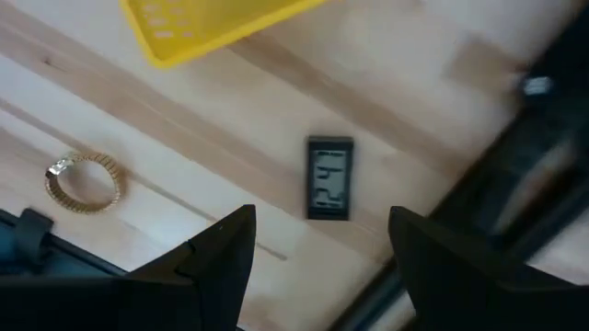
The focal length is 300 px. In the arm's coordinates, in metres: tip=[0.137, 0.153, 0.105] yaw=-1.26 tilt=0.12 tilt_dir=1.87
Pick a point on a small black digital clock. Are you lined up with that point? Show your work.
Small black digital clock: at (329, 151)
Where the gripper would land: (328, 136)
Error right in the image ≈ 0.002 m
Error up in the image ≈ -0.010 m
Image right, in the arm's axes = (cos(yaw), sin(yaw)) = (cos(-1.26), sin(-1.26)) = (0.306, -0.952)
Image up, in the arm's axes = (-sin(yaw), cos(yaw)) = (0.952, 0.306)
Move = error right × image right + error up × image up = 0.002 × (0.306, -0.952) + (-0.010) × (0.952, 0.306) = (-0.009, -0.005) m
Target = tip + move = (0.137, 0.153) + (-0.009, -0.005) = (0.128, 0.148) m
Length of the move = √((-0.009)² + (-0.005)²) = 0.010 m
Lined up (within 0.02 m)? 0.010 < 0.02, so yes
